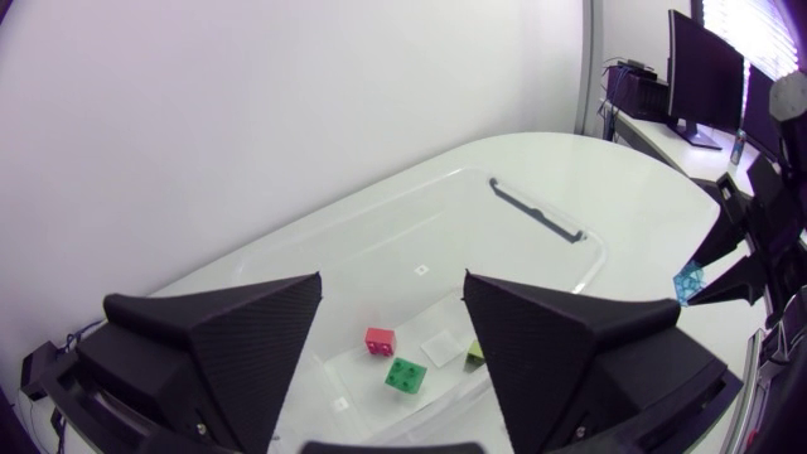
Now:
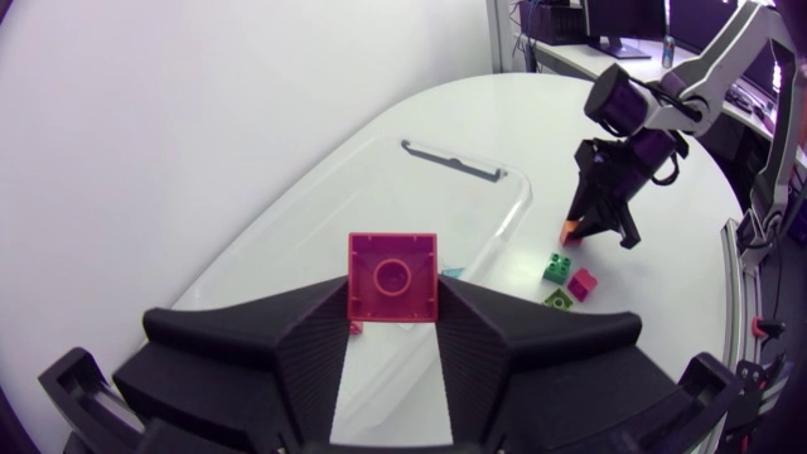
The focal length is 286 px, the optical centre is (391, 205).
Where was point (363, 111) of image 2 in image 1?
[444, 139]
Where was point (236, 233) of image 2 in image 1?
[288, 221]
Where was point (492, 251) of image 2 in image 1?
hidden
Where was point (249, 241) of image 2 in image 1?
[314, 234]
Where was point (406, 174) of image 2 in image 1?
[485, 213]
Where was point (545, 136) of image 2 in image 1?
[613, 209]
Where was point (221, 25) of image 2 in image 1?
[329, 15]
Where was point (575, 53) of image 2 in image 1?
[653, 130]
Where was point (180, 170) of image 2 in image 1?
[252, 143]
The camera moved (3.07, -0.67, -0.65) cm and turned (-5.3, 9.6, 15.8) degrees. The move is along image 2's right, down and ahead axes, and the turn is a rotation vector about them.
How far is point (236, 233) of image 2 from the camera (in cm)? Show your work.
Same point in image 1: (288, 221)
Lens distortion: too large to triangulate
Depth by eye: about 54.0 cm
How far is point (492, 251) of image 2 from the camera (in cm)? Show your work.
Same point in image 1: hidden, so can't triangulate
Depth by eye: about 18.9 cm
